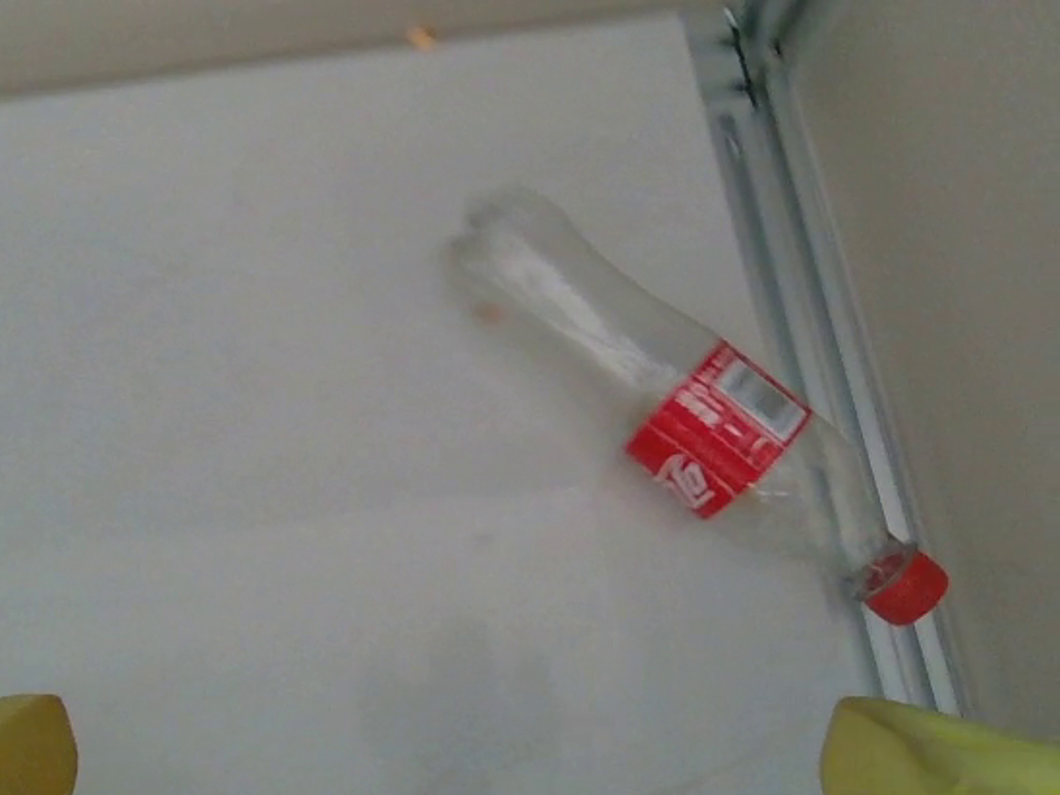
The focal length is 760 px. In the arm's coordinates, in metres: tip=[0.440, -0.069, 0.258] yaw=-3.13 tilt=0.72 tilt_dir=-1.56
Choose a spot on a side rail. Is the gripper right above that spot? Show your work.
Side rail: pixel (784, 231)
Where the gripper would land: (446, 684)
Offset right in the picture ≈ 0.173 m
Offset up in the picture ≈ 0.222 m
Picture right, in the arm's axes = (cos(yaw), sin(yaw)) = (cos(-3.13), sin(-3.13)) = (-1.000, -0.012)
Picture up, in the arm's axes = (-sin(yaw), cos(yaw)) = (0.012, -1.000)
Move = offset right × picture right + offset up × picture up = 0.173 × (-1.000, -0.012) + 0.222 × (0.012, -1.000) = (-0.170, -0.224) m
New position = tip + move = (0.440, -0.069) + (-0.170, -0.224) = (0.270, -0.293) m
Distance to move = √((-0.170)² + (-0.224)²) = 0.281 m
Lined up (within 0.02 m)? 0.281 ≥ 0.02, so no
